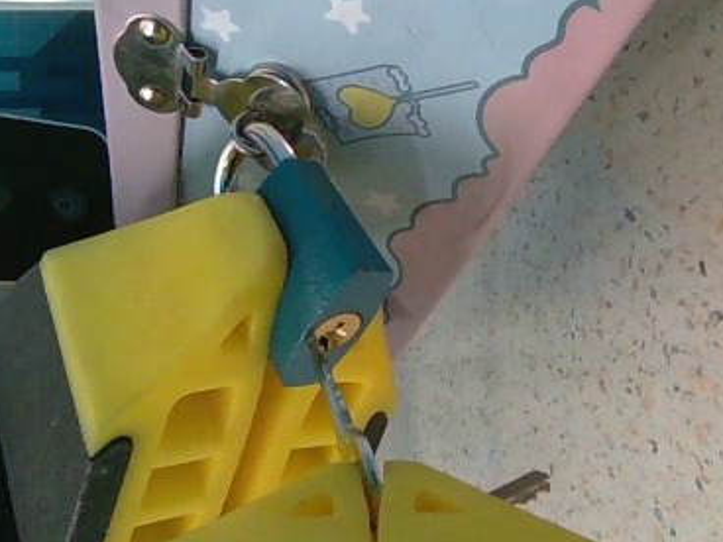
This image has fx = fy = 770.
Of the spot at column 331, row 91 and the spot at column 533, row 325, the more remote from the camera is the spot at column 533, row 325.
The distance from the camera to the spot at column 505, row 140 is 11.0 cm.
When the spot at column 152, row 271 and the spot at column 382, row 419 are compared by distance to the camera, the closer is the spot at column 152, row 271.
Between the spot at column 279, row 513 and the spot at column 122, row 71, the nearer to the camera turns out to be the spot at column 279, row 513.
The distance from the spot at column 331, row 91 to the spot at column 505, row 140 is 2.7 cm.
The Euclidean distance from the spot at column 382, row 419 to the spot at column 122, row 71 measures 7.5 cm.
